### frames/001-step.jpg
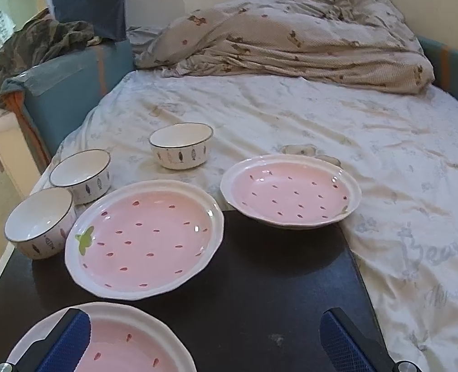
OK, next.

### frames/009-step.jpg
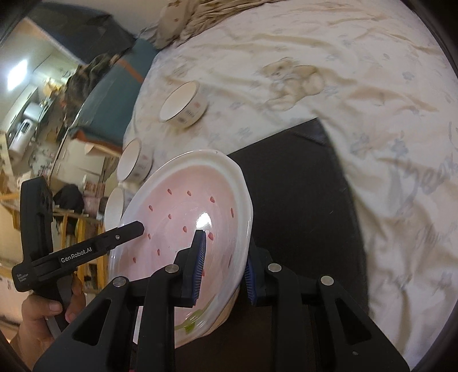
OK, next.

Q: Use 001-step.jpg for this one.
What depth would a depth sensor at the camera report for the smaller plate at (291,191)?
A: ~40.7 cm
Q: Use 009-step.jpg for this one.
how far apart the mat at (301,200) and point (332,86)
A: ~16.5 cm
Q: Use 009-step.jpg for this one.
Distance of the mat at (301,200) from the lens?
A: ~18.2 cm
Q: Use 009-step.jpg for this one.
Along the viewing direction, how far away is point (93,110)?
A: ~43.0 cm
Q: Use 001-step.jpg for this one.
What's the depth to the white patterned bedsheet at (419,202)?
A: ~34.8 cm
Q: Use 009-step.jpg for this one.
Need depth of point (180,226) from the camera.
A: ~17.0 cm
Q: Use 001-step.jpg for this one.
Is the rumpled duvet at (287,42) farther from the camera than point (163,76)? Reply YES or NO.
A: NO
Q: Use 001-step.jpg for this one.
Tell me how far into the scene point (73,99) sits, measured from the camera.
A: ~64.8 cm
